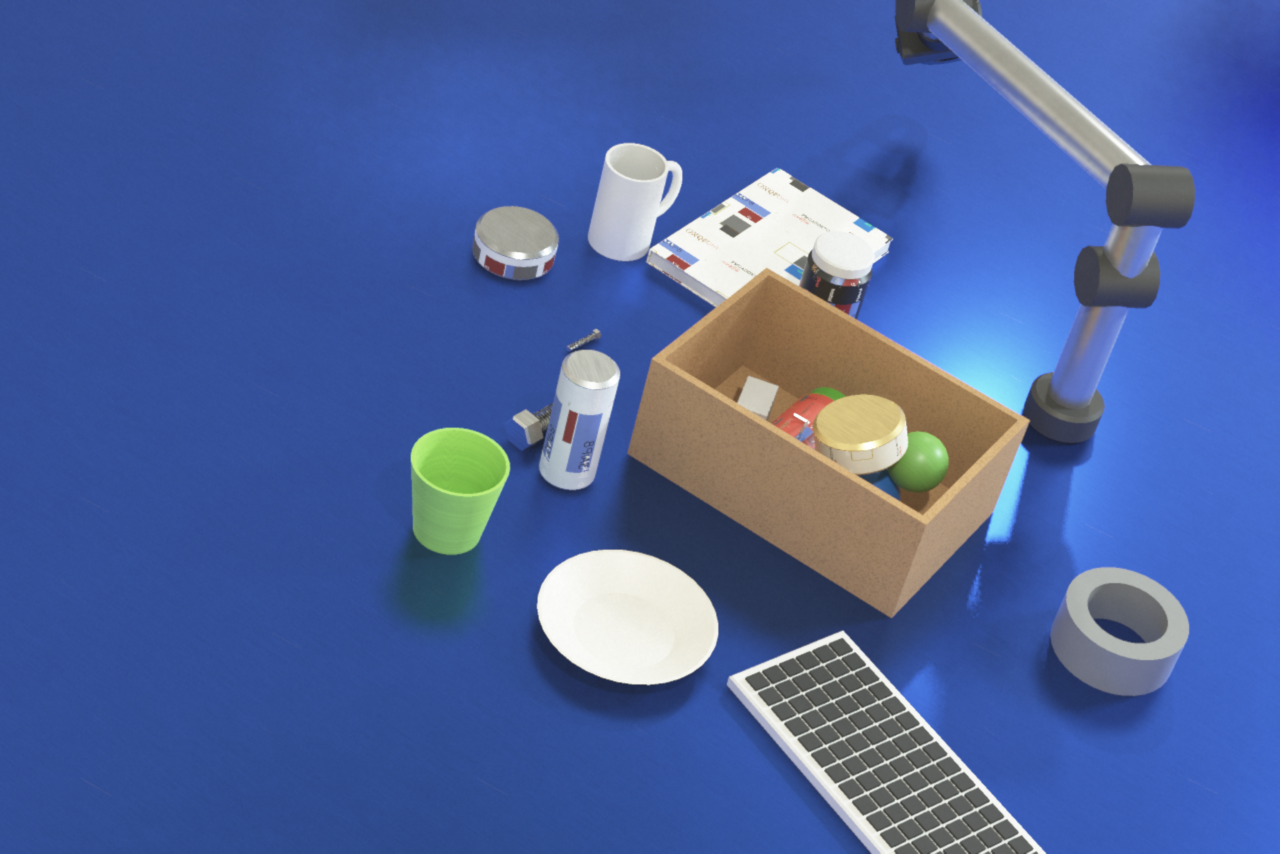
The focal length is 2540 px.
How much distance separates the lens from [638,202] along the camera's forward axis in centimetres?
259.0

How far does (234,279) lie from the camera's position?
8.190 ft

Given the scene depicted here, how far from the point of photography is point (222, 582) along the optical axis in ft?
7.20

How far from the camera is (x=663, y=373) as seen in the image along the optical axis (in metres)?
2.34

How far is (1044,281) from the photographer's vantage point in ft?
9.04

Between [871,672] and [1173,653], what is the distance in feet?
0.92

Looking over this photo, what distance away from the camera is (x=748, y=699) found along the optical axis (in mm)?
2195

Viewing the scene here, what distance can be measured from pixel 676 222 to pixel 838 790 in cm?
78.5

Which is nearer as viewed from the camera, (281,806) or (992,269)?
(281,806)

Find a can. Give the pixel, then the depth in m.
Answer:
[861, 433], 2.306 m

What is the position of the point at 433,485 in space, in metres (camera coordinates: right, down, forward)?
(-0.179, 0.051, 2.210)

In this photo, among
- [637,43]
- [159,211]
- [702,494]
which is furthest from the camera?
[637,43]

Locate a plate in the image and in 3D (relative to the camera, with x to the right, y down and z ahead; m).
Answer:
[627,617], at (-0.011, 0.169, 2.251)

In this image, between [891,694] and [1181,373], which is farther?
[1181,373]

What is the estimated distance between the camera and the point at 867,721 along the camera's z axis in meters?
2.20

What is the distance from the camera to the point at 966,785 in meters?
2.16

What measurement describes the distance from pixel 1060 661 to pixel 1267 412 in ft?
1.61

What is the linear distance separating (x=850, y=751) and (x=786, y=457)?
0.29 meters

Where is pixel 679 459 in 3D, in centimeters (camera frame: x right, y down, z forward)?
(3.7, 3.0, 238.2)
